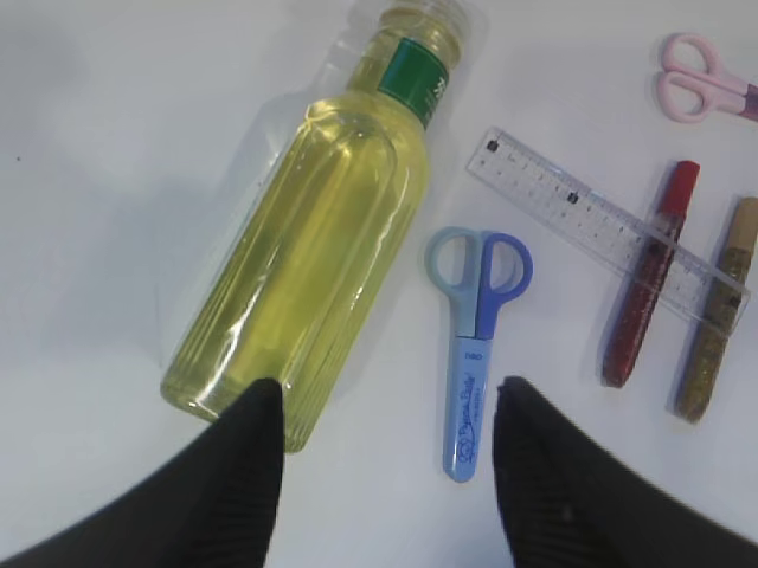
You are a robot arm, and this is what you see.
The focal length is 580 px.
For alignment with the blue scissors seen at (474, 321), the direction of travel is right.
Along the gripper's pointing direction, the blue scissors seen at (474, 321) lies ahead of the fingertips by 15.6 centimeters.
